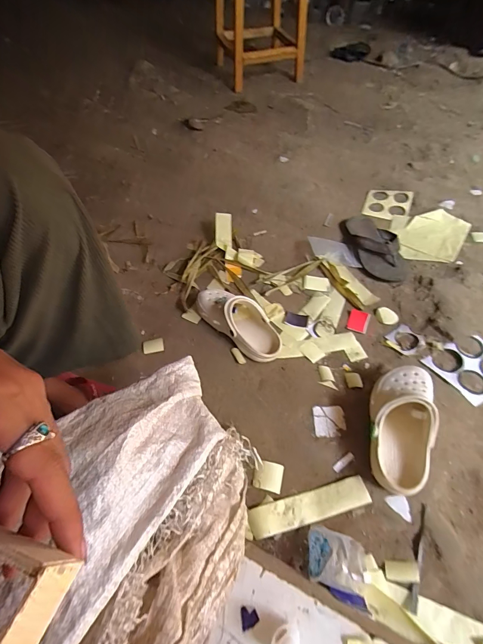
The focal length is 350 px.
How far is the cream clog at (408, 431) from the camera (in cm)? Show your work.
Endpoints: (407, 365), (407, 497)
Real span ≈ 23.3 cm
Apparent span = 497 - 365 = 132 px
Depth = focal length · real span / apparent span = 350 · 23.3 / 132 = 61.8 cm
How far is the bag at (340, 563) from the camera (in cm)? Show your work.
Endpoints: (311, 527), (358, 593)
Real span ≈ 12.1 cm
Apparent span = √((358 - 311)² + (593 - 527)²) = 81 px
Depth = focal length · real span / apparent span = 350 · 12.1 / 81 = 52.3 cm
